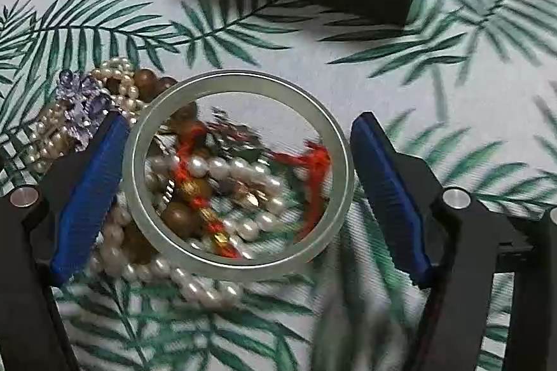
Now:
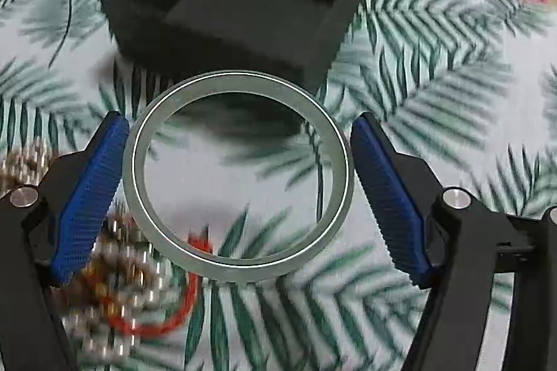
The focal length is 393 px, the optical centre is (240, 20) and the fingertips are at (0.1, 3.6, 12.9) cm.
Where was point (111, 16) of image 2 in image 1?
out of view
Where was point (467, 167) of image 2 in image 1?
out of view
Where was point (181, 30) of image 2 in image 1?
out of view
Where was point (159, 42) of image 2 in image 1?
out of view
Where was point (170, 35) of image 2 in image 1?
out of view
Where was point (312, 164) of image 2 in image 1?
[424, 61]
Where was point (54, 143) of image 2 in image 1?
[135, 61]
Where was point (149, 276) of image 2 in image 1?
[265, 192]
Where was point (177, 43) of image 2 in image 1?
out of view
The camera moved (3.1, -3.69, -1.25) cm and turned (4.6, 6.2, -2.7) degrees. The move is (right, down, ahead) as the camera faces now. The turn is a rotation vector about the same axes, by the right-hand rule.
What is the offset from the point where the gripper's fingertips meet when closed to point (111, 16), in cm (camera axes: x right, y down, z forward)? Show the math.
In image 1: out of view, so can't triangulate
Estimated depth ≈ 22.4 cm
Right of the camera ≈ -7.6 cm
Down from the camera ≈ -0.2 cm
Offset = (right, down, depth) - fingertips = (-7.6, -0.2, 22.4) - (0.1, 3.6, 12.9) = (-7.7, -3.8, 9.5) cm
Would the fingertips close on that exact spot? no
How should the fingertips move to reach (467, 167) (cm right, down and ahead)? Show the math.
In image 1: out of view, so can't triangulate
Estimated depth ≈ 17.5 cm
Right of the camera ≈ 12.2 cm
Down from the camera ≈ 7.9 cm
Offset = (right, down, depth) - fingertips = (12.2, 7.9, 17.5) - (0.1, 3.6, 12.9) = (12.1, 4.3, 4.6) cm
Would the fingertips close on that exact spot? no
